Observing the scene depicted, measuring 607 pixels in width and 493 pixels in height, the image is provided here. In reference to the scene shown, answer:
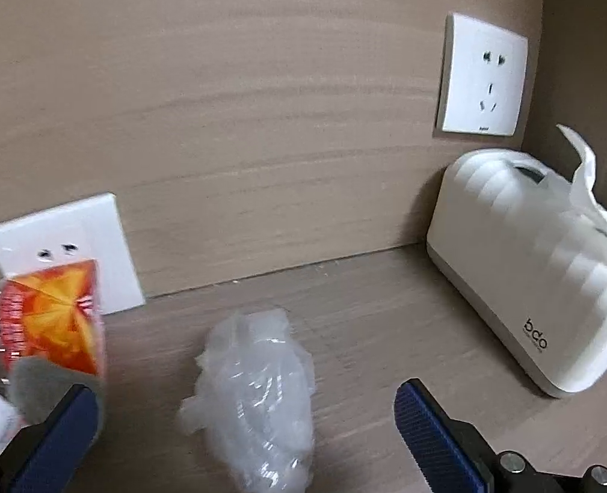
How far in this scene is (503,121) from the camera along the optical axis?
25.3 cm

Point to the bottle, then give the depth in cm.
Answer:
(49, 324), 15.4 cm

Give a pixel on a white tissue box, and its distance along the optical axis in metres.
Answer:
(548, 264), 0.177 metres

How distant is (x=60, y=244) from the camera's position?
0.181m

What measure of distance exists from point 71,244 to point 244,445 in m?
0.153

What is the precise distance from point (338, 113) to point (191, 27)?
98 mm

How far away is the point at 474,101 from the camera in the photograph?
234 millimetres

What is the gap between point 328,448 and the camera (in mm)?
163

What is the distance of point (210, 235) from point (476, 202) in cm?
17.6

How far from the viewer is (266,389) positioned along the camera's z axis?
119mm

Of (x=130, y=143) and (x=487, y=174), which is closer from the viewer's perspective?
(x=130, y=143)

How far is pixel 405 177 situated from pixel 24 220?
9.90 inches

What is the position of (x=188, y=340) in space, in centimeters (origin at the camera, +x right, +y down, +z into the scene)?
(-7.0, 5.7, 21.3)

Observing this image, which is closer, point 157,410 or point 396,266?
point 157,410

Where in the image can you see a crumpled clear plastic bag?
(260, 409)

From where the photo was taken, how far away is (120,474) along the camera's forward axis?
5.47 inches

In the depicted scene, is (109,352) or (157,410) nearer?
(157,410)

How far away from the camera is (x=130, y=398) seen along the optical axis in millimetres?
176

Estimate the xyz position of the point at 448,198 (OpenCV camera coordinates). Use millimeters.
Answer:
(104, -36, 250)

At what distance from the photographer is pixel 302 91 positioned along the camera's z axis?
197mm
